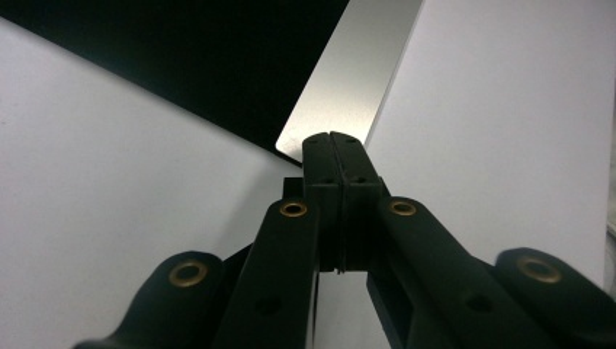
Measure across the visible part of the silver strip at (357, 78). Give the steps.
True size ≈ 3.0 cm
Endpoints: (318, 59), (384, 92)
Size in the image = √((384 − 318)² + (92 − 59)²) = 74 px
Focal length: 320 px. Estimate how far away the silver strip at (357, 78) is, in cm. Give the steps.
Distance = focal length × true size / size in the image = 320 × 3.0 / 74 = 13.0 cm
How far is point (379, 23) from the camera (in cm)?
13.6
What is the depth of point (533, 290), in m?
0.051
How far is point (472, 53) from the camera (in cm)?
14.5
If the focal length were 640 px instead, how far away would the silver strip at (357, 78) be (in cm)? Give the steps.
Distance = focal length × true size / size in the image = 640 × 3.0 / 74 = 25.9 cm
